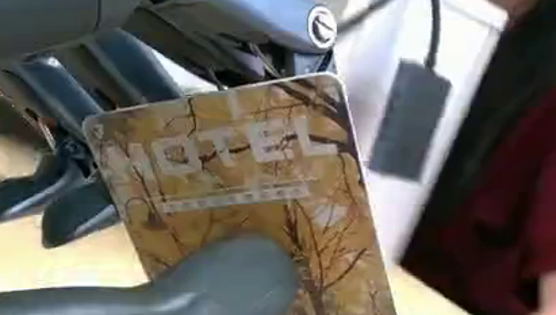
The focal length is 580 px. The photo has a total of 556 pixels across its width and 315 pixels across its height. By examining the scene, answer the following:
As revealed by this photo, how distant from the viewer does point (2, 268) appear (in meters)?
0.340

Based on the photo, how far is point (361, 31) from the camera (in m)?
0.370

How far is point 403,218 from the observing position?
19.94 inches

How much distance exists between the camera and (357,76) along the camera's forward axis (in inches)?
15.05

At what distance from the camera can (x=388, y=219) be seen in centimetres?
49.3
